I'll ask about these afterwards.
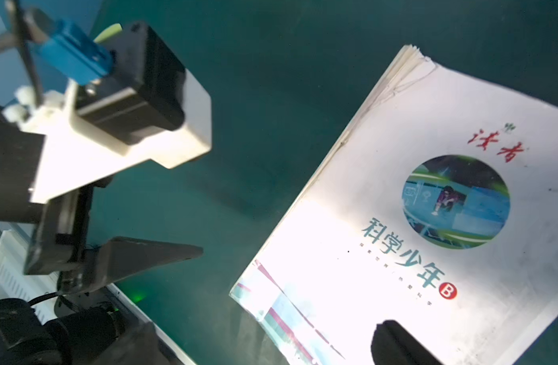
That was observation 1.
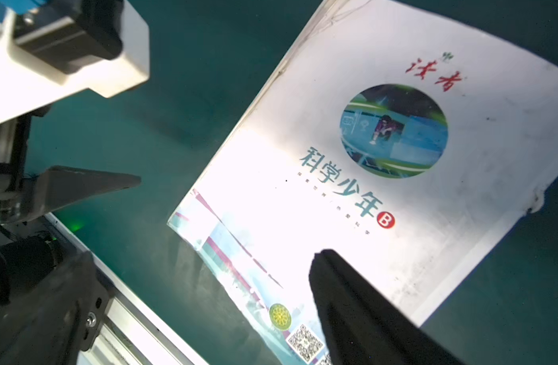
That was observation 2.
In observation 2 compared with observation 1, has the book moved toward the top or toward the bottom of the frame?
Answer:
toward the top
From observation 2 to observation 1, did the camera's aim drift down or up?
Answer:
up
